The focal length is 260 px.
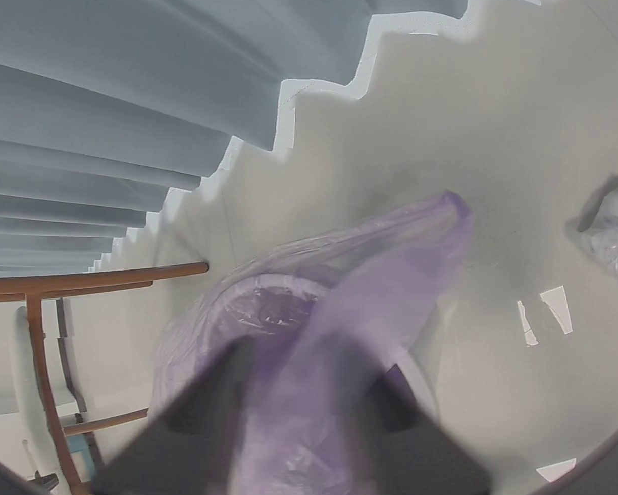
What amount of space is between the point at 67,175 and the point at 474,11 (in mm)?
853

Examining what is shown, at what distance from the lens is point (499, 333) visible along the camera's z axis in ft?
1.008

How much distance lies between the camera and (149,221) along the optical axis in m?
0.801

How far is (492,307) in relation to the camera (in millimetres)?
312

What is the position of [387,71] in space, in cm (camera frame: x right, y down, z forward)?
(13.5, -28.5, 36.4)

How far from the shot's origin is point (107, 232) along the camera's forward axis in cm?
81.2

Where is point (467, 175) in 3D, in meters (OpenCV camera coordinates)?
(0.219, -0.091, 0.320)

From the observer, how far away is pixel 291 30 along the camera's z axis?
0.822 feet

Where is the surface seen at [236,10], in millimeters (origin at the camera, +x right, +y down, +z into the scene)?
(-84, -280, 227)

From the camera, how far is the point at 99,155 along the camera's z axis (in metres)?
0.362

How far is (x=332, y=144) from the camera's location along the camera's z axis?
0.430 meters

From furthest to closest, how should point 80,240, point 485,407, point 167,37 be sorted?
1. point 80,240
2. point 485,407
3. point 167,37

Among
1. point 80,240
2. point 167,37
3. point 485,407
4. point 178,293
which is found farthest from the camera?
point 80,240

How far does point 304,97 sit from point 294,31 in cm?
20.7

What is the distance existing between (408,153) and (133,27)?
16.55 inches

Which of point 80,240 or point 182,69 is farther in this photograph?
point 80,240

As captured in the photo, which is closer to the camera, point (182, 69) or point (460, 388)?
point (182, 69)

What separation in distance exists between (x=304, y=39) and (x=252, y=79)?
15.5 centimetres

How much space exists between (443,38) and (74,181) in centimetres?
79.2

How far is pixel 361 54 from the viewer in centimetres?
35.2

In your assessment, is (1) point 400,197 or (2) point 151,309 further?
(2) point 151,309

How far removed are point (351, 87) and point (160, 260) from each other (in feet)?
2.427

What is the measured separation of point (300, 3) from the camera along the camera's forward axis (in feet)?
0.735
